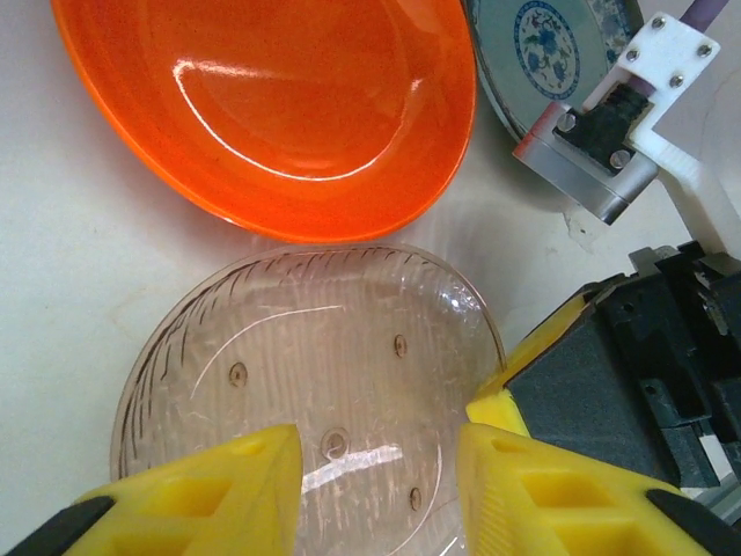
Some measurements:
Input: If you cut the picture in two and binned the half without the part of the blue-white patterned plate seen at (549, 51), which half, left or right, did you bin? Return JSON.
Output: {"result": "left"}
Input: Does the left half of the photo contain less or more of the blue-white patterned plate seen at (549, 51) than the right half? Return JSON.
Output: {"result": "less"}
